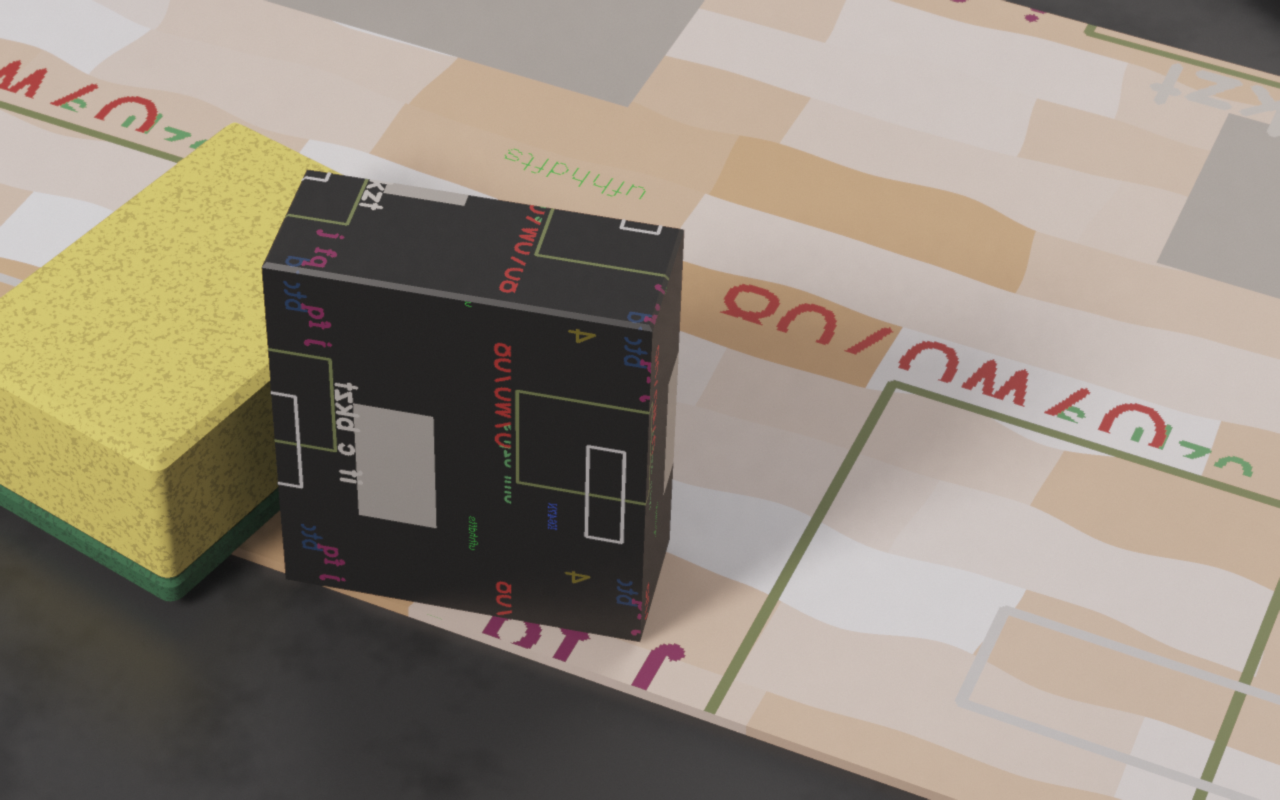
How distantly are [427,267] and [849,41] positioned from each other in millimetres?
224

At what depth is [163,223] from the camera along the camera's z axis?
64.0 centimetres

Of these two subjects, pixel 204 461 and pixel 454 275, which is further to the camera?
pixel 204 461

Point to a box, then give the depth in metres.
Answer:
[474, 401], 0.575 metres

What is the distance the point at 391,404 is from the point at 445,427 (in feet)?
0.036

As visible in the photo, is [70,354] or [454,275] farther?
[70,354]

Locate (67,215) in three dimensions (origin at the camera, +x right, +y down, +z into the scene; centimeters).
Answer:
(-13.1, -4.2, 70.2)

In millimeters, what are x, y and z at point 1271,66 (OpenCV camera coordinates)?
(156, -83, 759)

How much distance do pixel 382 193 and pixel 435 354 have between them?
3.4cm

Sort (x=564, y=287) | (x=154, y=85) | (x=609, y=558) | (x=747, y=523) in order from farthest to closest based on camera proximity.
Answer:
(x=154, y=85) > (x=747, y=523) > (x=609, y=558) > (x=564, y=287)

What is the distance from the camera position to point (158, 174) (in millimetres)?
714

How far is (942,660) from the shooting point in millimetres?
611

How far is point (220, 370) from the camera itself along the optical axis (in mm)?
608

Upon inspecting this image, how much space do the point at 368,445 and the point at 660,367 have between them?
0.060 metres

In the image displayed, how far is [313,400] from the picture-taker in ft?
1.916

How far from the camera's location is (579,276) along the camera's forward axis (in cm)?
56.3

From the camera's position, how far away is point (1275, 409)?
666mm

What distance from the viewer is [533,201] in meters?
0.710
